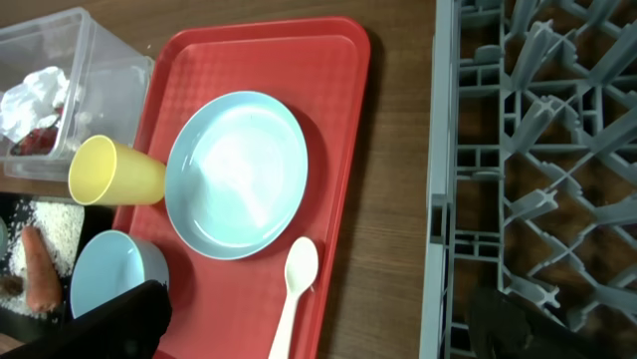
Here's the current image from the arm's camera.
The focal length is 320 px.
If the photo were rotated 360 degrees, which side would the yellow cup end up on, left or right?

left

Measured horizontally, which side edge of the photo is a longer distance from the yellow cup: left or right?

right

